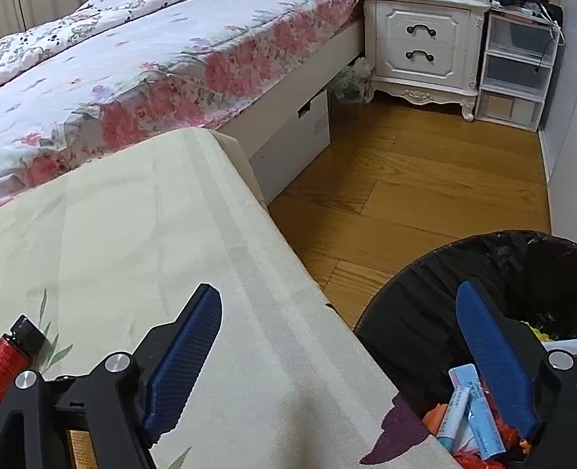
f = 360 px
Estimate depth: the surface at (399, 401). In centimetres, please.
13.5 centimetres.

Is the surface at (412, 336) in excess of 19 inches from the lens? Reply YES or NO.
NO.

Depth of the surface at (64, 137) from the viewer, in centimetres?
46.0 centimetres.

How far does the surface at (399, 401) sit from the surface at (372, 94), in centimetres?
156.3 centimetres.

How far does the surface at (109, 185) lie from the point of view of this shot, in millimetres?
275 millimetres.

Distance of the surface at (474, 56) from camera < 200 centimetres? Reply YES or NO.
YES.

